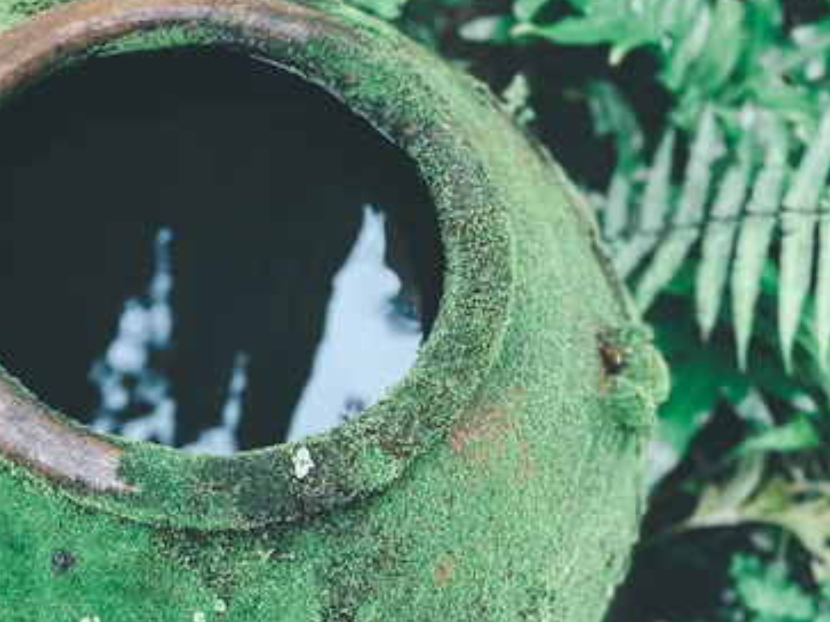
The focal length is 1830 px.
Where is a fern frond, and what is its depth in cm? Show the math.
Pixel: (757, 234)
Edge pixels: (737, 362), (778, 120)
Size in pixels = √((778 - 737)² + (362 - 120)²) = 245 px
True size ≈ 13.6 cm
Depth = focal length × true size / size in pixels = 1830 × 13.6 / 245 = 101.6 cm
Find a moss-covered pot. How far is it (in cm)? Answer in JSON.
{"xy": [110, 565], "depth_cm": 70.5}
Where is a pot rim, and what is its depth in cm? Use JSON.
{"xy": [154, 465], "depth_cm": 68.8}
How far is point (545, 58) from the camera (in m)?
1.152
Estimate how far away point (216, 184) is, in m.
0.870
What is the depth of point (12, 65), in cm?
74.0
